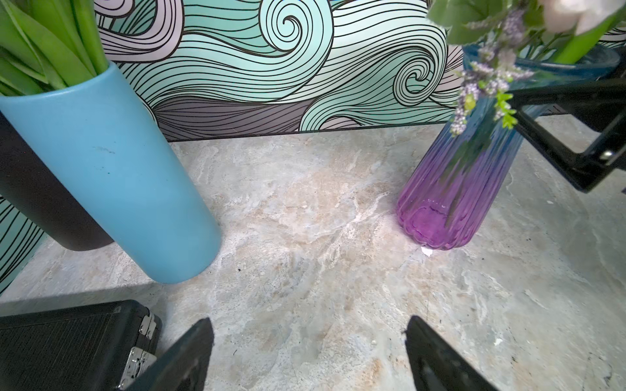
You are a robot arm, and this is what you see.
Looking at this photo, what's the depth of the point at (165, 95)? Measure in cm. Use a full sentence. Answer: The distance between the lens and the point at (165, 95) is 46.7 cm.
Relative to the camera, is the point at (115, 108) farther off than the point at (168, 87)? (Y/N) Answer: N
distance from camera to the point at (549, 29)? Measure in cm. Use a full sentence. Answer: The point at (549, 29) is at a depth of 9.3 cm.
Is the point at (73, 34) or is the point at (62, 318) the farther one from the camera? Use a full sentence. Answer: Between the point at (73, 34) and the point at (62, 318), the greater distance from the camera belongs to the point at (62, 318).
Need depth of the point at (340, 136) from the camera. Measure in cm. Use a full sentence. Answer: The camera sees the point at (340, 136) at a depth of 50.8 cm.
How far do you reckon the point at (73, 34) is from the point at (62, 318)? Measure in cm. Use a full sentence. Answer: The distance of the point at (73, 34) from the point at (62, 318) is about 21.9 cm.
